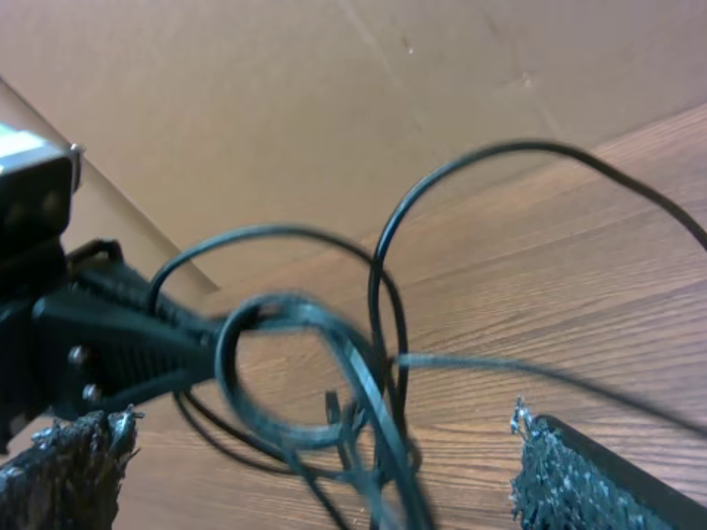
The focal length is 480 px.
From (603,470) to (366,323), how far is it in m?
0.574

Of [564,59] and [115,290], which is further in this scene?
[564,59]

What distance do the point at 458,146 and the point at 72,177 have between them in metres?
0.551

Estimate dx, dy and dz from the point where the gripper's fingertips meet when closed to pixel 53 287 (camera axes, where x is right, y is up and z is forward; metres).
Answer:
(-0.128, 0.024, 0.110)

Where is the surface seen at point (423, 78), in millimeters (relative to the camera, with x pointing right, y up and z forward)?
(90, 240, 617)

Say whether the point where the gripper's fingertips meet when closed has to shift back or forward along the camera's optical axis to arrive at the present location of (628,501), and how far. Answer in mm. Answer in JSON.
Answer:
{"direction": "back", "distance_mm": 30}

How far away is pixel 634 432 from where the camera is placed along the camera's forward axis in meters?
0.341

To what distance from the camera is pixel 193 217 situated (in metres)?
0.978

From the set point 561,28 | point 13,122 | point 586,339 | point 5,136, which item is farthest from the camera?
point 13,122

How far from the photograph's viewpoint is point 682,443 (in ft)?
1.044

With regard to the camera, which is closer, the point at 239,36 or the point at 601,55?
the point at 601,55

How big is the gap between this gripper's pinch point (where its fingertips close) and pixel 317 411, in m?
0.505

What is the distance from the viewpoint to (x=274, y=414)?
2.071ft

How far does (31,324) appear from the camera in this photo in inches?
7.59

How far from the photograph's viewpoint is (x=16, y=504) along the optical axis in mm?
59

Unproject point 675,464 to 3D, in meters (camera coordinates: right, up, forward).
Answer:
(0.205, -0.127, 0.313)

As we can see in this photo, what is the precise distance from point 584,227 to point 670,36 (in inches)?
8.36

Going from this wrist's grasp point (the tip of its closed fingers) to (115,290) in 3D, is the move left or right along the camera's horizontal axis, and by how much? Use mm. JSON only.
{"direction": "left", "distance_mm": 103}

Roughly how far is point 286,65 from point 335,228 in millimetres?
296

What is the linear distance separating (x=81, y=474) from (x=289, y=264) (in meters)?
0.891

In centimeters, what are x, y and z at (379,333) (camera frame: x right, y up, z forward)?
(3.1, -8.3, 58.5)

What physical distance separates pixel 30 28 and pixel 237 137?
1.326ft

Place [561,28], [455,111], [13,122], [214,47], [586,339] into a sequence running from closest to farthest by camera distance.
[586,339]
[561,28]
[455,111]
[214,47]
[13,122]

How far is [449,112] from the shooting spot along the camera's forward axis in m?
0.637

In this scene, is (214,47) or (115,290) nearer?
(115,290)

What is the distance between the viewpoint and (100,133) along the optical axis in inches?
35.49

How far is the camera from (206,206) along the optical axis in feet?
3.090
